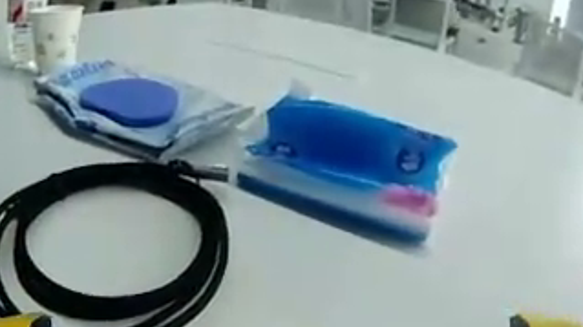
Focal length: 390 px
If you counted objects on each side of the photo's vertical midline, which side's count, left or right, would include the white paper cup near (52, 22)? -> left
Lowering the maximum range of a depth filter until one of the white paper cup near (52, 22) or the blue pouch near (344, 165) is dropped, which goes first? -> the white paper cup
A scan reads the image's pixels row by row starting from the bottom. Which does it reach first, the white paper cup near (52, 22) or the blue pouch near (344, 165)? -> the blue pouch
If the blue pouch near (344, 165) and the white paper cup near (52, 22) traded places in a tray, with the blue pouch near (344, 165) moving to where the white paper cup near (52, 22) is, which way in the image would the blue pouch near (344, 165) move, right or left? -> left
